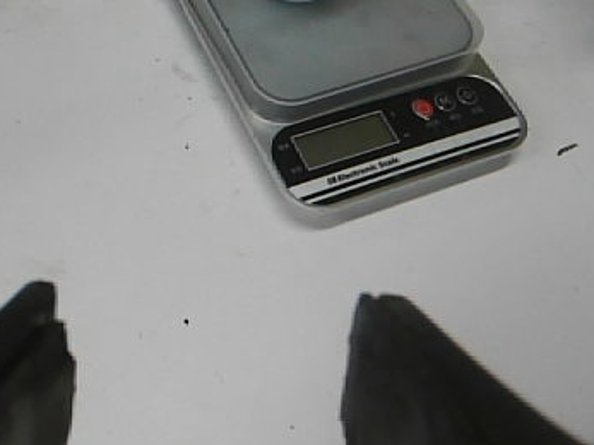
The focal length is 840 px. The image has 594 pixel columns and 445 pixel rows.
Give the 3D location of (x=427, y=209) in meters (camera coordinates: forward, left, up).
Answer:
(0.445, -0.067, 0.007)

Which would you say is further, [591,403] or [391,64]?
[391,64]

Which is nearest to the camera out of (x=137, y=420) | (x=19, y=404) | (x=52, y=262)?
(x=19, y=404)

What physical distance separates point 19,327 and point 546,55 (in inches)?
18.58

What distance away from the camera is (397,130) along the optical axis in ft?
1.440

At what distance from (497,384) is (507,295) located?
1.136 feet

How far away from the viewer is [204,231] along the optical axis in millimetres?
411

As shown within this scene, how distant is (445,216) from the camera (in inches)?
17.53

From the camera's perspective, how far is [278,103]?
1.363 ft

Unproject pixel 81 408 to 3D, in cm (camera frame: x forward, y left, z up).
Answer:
(35.8, 9.1, -7.8)

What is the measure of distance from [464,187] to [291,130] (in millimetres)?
101

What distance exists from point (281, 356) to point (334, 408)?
0.032m

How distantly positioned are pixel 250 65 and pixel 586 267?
0.200m

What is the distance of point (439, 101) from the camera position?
45.4 centimetres

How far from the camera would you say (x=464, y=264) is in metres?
0.434

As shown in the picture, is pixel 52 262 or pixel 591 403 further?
pixel 591 403

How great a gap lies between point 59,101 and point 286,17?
129mm

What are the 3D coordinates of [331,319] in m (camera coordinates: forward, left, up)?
(0.403, -0.016, -0.045)

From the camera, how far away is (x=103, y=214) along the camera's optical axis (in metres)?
0.404

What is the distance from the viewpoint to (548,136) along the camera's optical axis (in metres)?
0.488

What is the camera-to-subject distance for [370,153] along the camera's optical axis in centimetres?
42.9

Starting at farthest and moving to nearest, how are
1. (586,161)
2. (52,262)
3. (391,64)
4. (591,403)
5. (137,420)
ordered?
(586,161) → (391,64) → (591,403) → (52,262) → (137,420)

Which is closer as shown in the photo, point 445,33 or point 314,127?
point 314,127
